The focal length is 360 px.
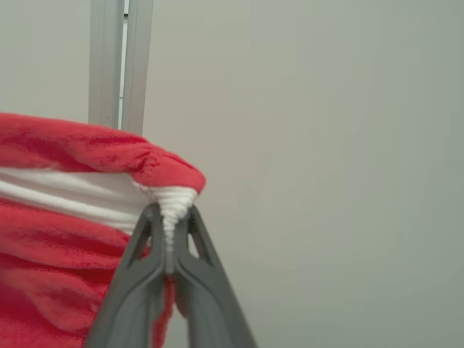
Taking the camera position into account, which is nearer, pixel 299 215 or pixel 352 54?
pixel 352 54

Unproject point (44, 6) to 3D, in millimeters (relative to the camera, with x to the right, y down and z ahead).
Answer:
(-230, -210, 416)

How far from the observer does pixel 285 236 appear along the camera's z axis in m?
0.45

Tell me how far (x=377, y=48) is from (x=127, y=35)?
266 millimetres

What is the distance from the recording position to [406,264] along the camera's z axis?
44.1 centimetres

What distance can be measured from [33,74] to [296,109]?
33.2 cm

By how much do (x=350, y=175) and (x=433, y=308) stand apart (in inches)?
7.12

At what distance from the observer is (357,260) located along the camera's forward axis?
1.459 feet

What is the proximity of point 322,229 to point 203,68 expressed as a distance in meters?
0.23

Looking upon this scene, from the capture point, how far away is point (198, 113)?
1.396 feet

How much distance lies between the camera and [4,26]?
1.398 ft

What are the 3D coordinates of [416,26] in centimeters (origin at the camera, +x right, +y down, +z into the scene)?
(17.5, -14.2, 38.8)

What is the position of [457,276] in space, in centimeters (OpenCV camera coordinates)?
(24.0, 11.2, 43.9)

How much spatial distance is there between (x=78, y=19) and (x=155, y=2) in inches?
3.95

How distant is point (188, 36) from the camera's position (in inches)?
16.09

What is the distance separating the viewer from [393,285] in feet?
1.47

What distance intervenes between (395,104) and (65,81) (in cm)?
37.7

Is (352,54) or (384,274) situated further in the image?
(384,274)

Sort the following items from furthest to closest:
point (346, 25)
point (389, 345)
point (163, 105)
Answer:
point (389, 345)
point (163, 105)
point (346, 25)

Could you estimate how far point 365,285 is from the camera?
45.0cm

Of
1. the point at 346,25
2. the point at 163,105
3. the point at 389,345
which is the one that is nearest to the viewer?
the point at 346,25

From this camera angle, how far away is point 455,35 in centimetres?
38.7

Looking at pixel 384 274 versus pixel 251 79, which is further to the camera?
pixel 384 274
